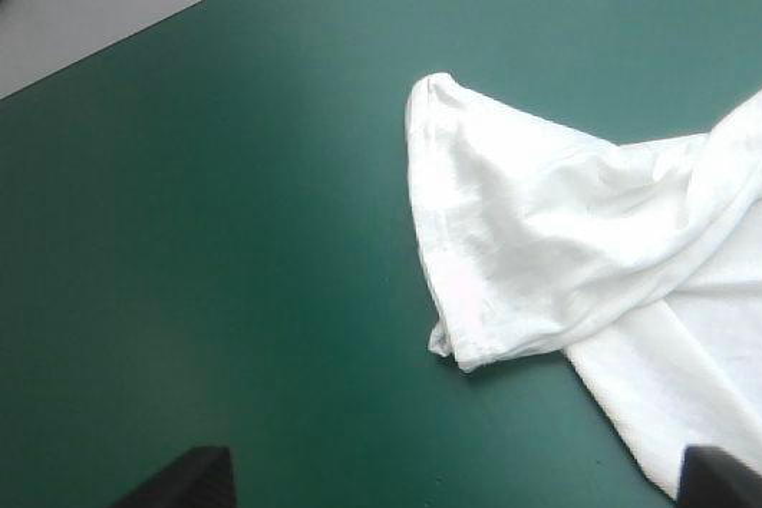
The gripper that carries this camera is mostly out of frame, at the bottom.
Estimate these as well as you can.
Euclidean distance, fingertips → the bare teal-green table cover at pixel column 217, row 287?
Answer: about 38.6 centimeters
